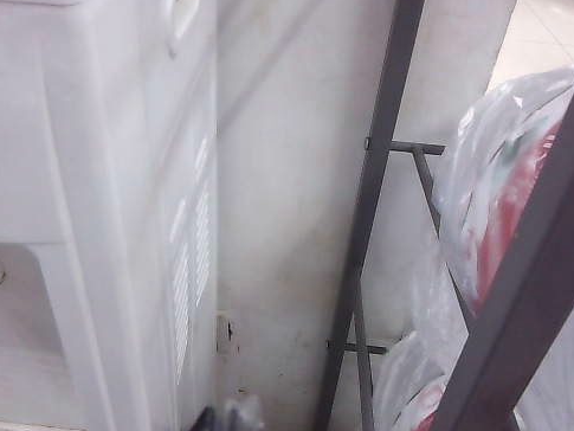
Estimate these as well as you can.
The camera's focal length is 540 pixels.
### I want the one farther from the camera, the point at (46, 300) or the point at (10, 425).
The point at (10, 425).

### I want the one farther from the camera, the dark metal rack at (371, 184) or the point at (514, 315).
The dark metal rack at (371, 184).

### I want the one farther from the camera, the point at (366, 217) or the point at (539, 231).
The point at (366, 217).

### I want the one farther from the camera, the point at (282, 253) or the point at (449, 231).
The point at (282, 253).

